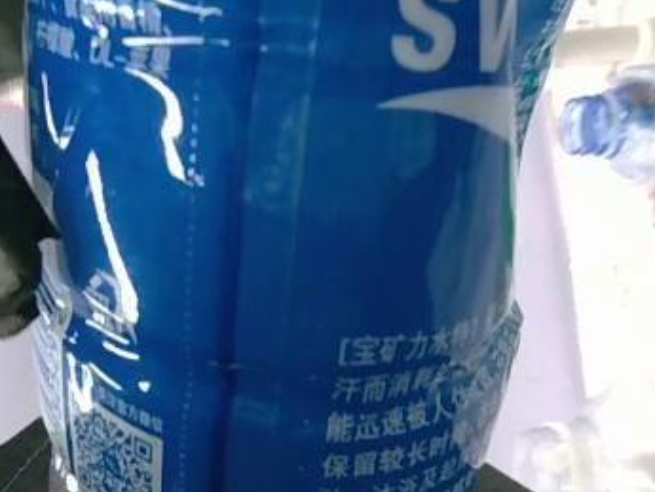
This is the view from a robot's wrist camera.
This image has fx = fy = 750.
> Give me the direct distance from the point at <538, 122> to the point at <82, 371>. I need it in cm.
About 79.9 cm
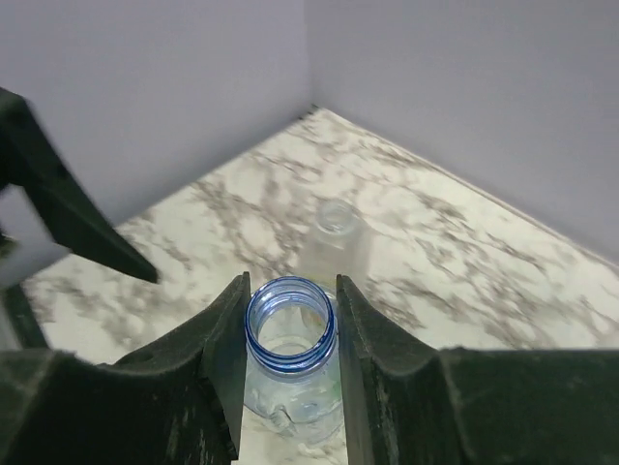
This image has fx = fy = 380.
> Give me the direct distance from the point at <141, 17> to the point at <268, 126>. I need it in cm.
About 35.3 cm
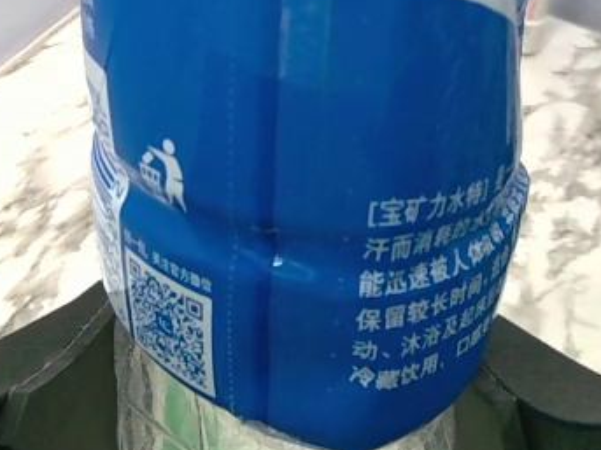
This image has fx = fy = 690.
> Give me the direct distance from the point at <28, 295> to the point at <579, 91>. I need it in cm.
About 57.1 cm
